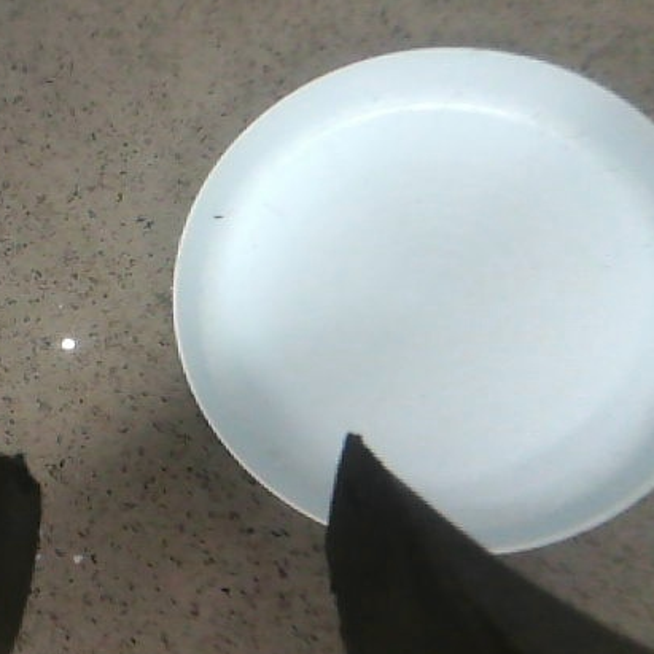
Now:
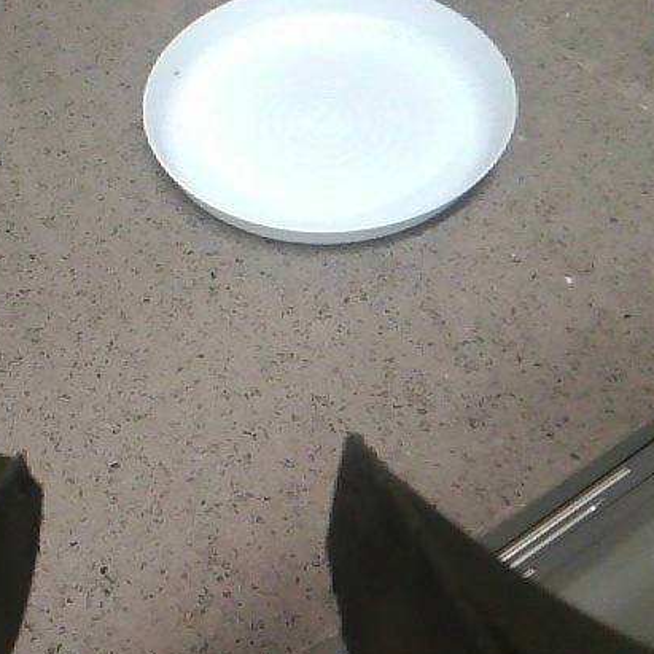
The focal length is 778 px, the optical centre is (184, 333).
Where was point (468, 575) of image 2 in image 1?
on the gripper
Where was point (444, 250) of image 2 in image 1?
[615, 553]
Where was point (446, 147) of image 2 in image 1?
[617, 364]
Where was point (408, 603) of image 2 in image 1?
on the gripper
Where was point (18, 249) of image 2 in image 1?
hidden
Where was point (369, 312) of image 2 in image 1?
out of view
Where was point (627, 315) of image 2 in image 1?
out of view
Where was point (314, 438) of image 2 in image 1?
out of view
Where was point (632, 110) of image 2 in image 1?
out of view
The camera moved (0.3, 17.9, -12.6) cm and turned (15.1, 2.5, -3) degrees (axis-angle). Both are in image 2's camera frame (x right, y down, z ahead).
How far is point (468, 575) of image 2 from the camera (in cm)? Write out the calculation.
In image 1: it moves with the camera, so can't triangulate
Depth by eye ≈ 8.4 cm
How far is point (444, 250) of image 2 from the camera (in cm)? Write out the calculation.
In image 1: (615, 553)
Lens distortion: small
With the camera's turn undone = (615, 553) rotated by (-15.1, -2.5, 3) degrees = (602, 814)
Disparity in y = 814 - 250 = 564 px
Pixels from centre = 814 - 333 = 481 px
Depth = (focal length · move down - pixels from centre · move ahead) / disparity = (778 · 17.9 - 481 · (-12.6)) / 564 = (13926.2 - (-6060.6)) / 564 = 19986.8 / 564 = 35.4 cm
